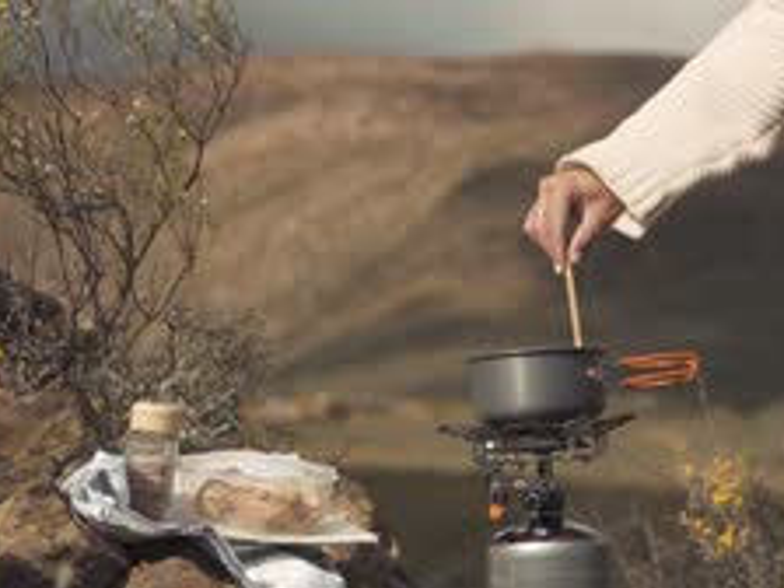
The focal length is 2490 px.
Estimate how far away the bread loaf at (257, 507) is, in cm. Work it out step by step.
Edge pixels: (193, 500), (322, 516)
Actual span ≈ 29.1 cm
Apparent span = √((322 − 193)² + (516 − 500)²) = 130 px
Depth = focal length × actual span / apparent span = 2490 × 29.1 / 130 = 557.4 cm
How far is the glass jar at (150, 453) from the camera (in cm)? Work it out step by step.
Edge pixels: (158, 400), (144, 516)
Actual span ≈ 25.1 cm
Apparent span = √((158 − 144)² + (516 − 400)²) = 117 px
Depth = focal length × actual span / apparent span = 2490 × 25.1 / 117 = 534.2 cm
